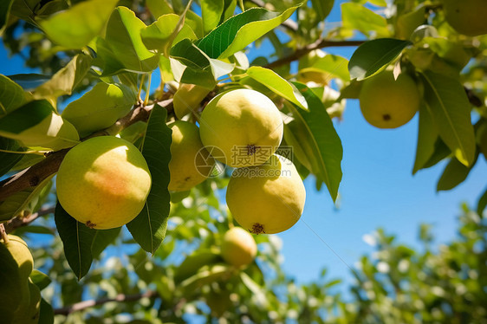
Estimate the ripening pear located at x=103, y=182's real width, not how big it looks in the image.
6.9 centimetres
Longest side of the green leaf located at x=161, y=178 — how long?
11.8 centimetres
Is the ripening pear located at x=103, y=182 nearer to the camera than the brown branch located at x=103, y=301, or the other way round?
the ripening pear
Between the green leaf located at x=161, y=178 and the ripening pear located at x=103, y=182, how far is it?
6.1 centimetres
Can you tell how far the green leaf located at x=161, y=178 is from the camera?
42.0 centimetres
